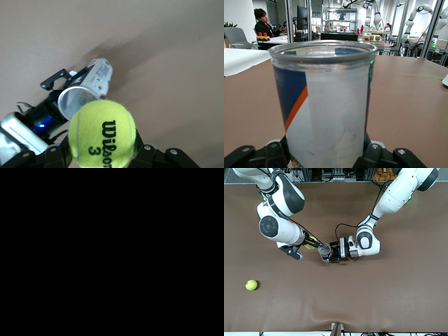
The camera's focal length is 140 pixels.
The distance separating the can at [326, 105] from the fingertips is 9.4 cm.
